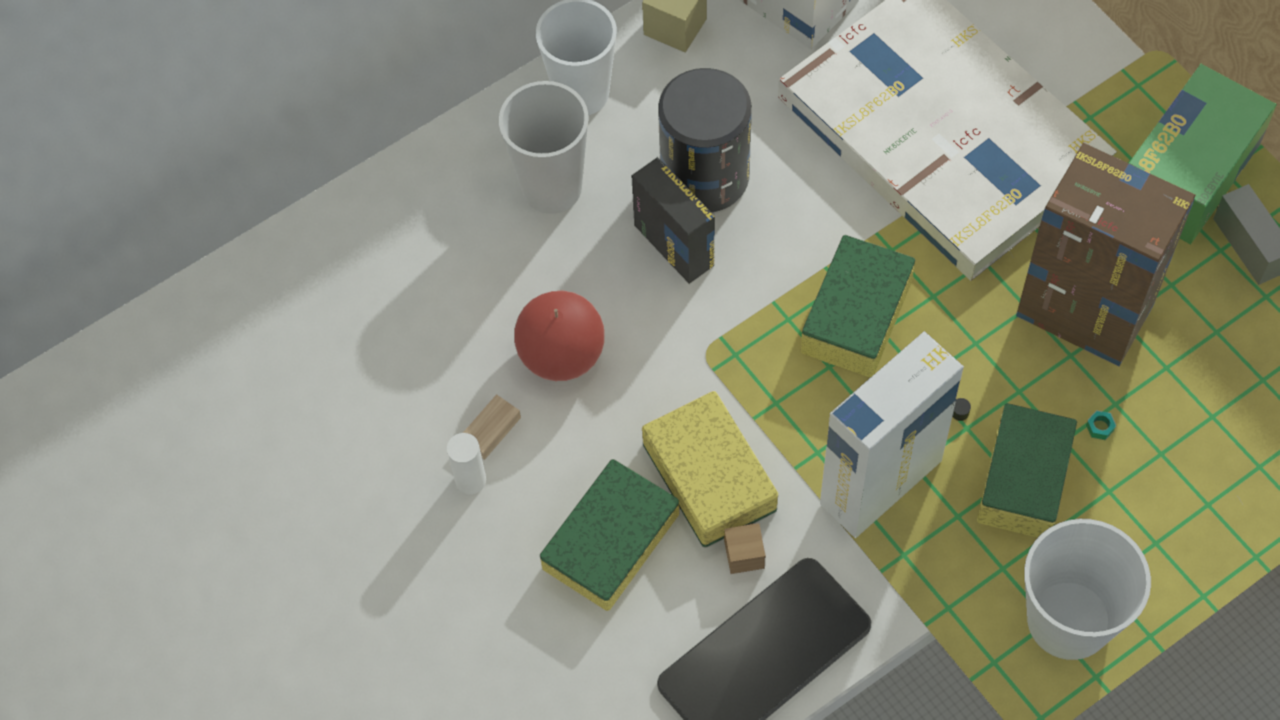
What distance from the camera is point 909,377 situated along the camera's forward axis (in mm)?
1559

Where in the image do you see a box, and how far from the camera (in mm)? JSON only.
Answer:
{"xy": [1205, 141], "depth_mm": 1759}

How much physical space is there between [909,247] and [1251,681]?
1014 millimetres

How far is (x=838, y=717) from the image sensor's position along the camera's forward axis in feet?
8.357

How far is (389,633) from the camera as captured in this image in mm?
1661

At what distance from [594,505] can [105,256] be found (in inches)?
19.53

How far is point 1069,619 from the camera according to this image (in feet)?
5.397

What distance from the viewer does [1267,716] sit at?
99.73 inches

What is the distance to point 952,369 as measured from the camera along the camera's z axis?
5.119ft

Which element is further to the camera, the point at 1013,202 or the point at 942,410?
the point at 1013,202

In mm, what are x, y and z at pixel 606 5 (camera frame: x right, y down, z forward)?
(-31, -328, 2037)

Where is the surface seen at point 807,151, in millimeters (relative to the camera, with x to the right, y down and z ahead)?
(140, -174, 1840)

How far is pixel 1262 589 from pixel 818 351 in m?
1.085

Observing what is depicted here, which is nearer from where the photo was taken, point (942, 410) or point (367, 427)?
point (942, 410)

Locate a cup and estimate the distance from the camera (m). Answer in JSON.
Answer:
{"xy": [543, 131], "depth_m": 1.801}

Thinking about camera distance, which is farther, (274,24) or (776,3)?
(776,3)

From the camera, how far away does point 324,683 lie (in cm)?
164.5

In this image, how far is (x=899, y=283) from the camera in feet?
5.696

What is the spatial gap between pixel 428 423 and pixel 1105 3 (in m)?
0.942
